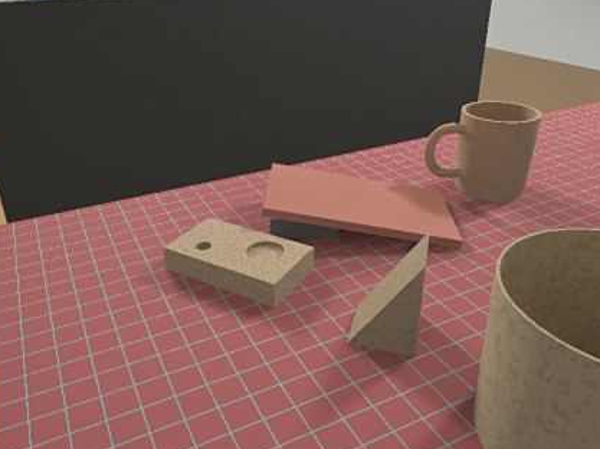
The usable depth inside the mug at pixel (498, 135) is 3.1 inches.
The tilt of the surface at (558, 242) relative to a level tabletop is 90°.
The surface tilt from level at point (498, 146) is 89°.
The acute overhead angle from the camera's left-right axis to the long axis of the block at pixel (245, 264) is 29°.
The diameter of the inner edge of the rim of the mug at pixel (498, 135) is 2.7 inches.
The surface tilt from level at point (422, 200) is 10°.
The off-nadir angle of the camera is 62°.
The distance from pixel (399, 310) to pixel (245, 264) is 5.1 inches.
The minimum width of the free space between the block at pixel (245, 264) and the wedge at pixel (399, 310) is 2.0 inches.
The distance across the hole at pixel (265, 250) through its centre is 1.2 inches.
